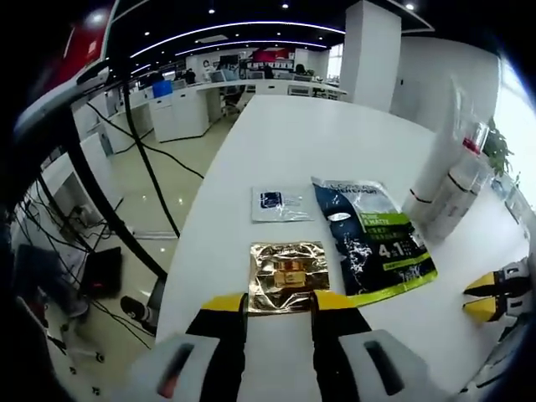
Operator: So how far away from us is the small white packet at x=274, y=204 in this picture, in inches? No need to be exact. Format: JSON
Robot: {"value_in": 7}
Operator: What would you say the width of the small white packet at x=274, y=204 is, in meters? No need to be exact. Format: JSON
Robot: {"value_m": 0.07}
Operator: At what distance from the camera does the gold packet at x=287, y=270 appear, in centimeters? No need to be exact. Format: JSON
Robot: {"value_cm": 14}
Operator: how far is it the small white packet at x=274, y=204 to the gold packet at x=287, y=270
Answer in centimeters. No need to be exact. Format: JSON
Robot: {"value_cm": 8}
